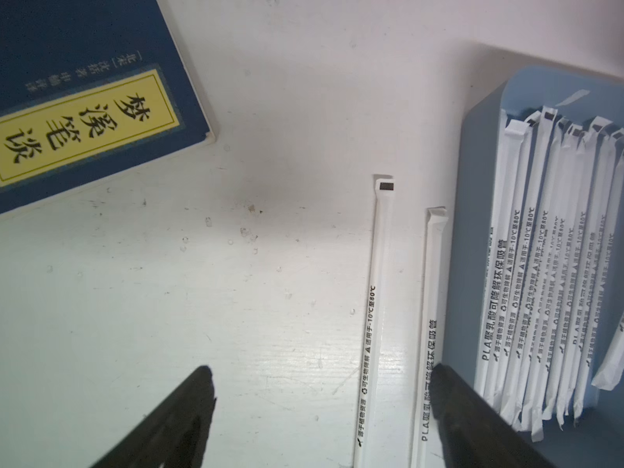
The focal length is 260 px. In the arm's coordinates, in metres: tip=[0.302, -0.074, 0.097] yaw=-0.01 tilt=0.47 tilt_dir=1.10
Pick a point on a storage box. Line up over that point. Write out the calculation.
Storage box: pixel (480, 170)
Going straight down, the gripper lands at: (301, 302)
Gap right in the image ≈ 0.117 m
Gap up in the image ≈ 0.083 m
Image right, in the arm's axes = (cos(yaw), sin(yaw)) = (cos(-0.01), sin(-0.01)) = (1.000, -0.010)
Image up, in the arm's axes = (-sin(yaw), cos(yaw)) = (0.010, 1.000)
Move = gap right · image right + gap up · image up = 0.117 · (1.000, -0.010) + 0.083 · (0.010, 1.000) = (0.118, 0.082) m
Goal = tip + move = (0.302, -0.074) + (0.118, 0.082) = (0.420, 0.008) m
Distance to move = √(0.118² + 0.082²) = 0.144 m
Already lined up (within 0.02 m)? 0.144 ≥ 0.02, so no
